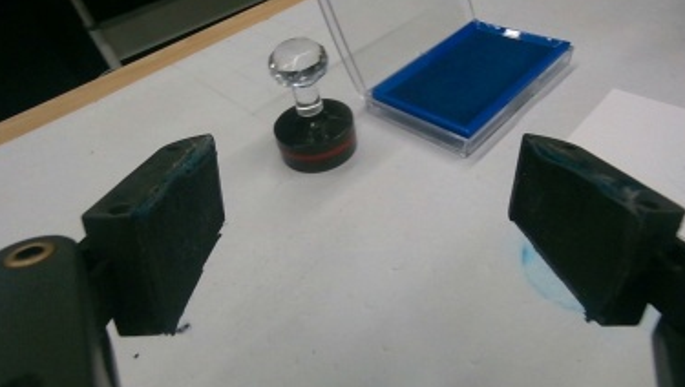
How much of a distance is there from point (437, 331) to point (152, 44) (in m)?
1.731

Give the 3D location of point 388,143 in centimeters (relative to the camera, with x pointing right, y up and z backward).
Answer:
(3.1, 3.4, -26.3)

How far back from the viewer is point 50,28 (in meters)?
1.336

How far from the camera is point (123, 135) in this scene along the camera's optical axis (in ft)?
1.035

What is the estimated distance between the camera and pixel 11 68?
1.352m

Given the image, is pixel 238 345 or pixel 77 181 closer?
pixel 238 345

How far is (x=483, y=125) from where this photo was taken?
0.789ft

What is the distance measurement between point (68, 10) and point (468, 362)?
5.502 ft

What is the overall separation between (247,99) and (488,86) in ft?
0.620

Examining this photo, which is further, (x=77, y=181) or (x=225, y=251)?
(x=77, y=181)

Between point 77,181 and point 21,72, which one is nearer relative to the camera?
point 77,181

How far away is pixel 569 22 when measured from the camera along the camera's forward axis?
0.340m

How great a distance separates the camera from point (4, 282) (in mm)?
61

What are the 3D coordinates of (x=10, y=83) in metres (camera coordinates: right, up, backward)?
(-1.163, 0.387, -1.373)

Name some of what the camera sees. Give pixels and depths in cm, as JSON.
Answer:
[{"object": "stamp", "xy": [313, 106], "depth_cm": 24.0}]

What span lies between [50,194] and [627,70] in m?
0.421

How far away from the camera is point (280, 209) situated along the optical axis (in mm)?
235

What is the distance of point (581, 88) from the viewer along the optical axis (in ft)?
0.900
